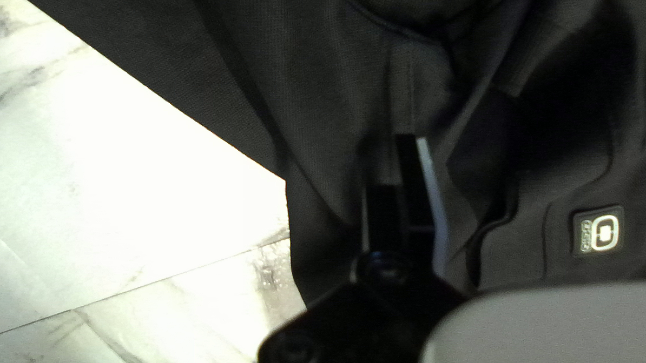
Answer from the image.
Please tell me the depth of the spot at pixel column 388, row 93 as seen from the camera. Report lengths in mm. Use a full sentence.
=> The depth of the spot at pixel column 388, row 93 is 201mm.
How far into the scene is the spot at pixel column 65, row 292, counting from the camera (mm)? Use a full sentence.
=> From where the picture was taken, the spot at pixel column 65, row 292 is about 278mm away.
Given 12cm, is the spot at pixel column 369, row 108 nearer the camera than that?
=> no
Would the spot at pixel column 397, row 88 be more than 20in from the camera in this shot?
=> no
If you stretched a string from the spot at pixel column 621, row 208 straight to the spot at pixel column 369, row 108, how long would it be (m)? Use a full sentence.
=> The real-world distance between the spot at pixel column 621, row 208 and the spot at pixel column 369, row 108 is approximately 0.118m.
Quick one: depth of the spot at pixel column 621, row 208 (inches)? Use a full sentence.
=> The estimated depth of the spot at pixel column 621, row 208 from the camera is 9.3in.
